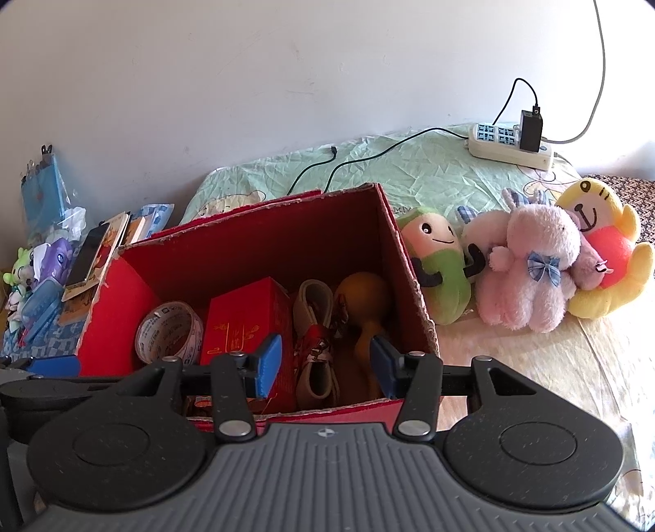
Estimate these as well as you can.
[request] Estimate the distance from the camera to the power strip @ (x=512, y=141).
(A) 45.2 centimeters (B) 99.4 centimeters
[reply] A
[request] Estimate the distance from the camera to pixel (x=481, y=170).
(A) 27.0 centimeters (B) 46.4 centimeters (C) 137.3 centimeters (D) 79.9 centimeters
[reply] B
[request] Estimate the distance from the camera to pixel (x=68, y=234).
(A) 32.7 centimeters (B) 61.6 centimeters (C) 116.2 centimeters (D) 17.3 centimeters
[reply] B
